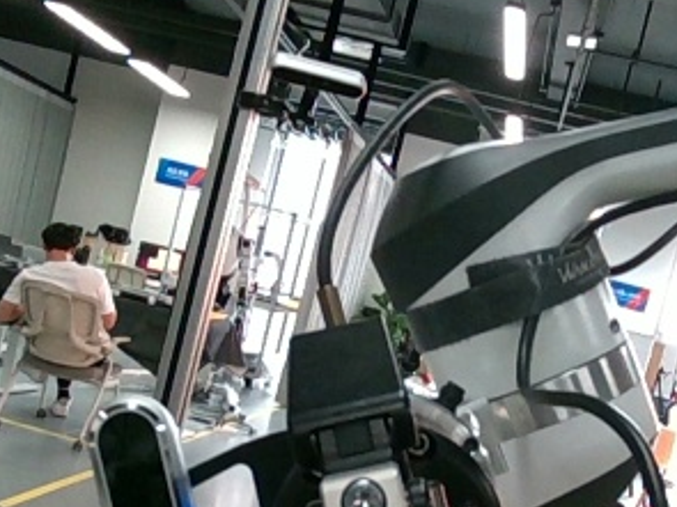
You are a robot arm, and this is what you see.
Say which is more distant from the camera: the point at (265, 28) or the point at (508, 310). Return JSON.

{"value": "point at (265, 28)"}

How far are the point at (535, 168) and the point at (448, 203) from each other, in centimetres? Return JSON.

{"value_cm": 4.3}

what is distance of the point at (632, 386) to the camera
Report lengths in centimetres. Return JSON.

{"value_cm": 40.5}

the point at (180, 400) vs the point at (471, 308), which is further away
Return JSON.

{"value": "point at (180, 400)"}

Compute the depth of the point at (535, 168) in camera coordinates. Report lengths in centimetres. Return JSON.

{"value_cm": 41.0}

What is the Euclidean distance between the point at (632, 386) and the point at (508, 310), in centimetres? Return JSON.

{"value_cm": 7.2}

